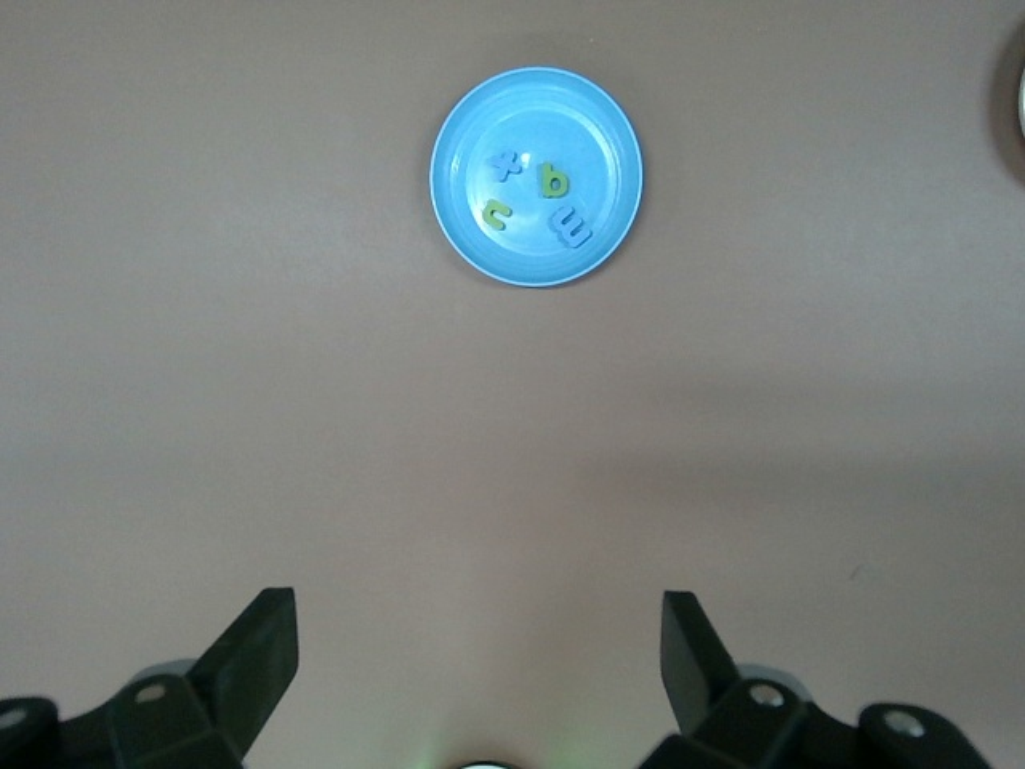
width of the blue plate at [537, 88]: 7.9 inches
